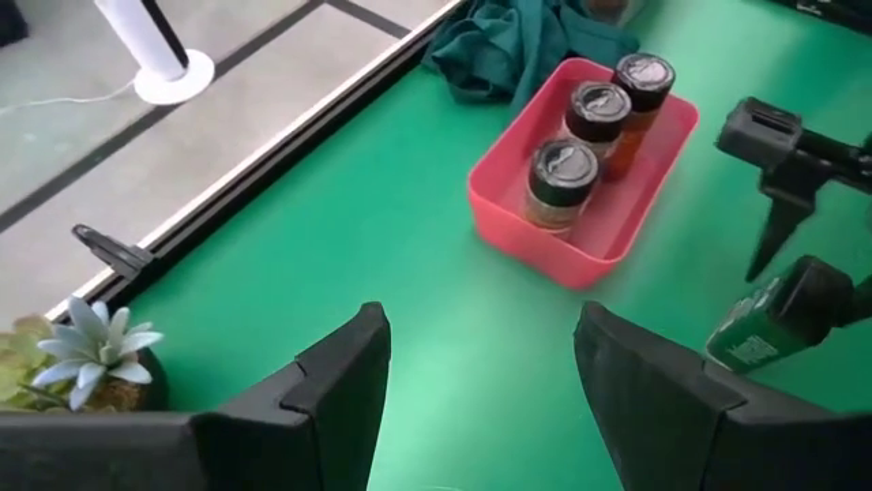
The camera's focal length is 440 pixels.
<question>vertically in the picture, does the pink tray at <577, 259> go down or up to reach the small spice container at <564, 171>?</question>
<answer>Up</answer>
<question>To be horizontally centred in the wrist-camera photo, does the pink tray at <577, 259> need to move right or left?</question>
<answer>Left</answer>
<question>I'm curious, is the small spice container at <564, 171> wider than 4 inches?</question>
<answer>No</answer>
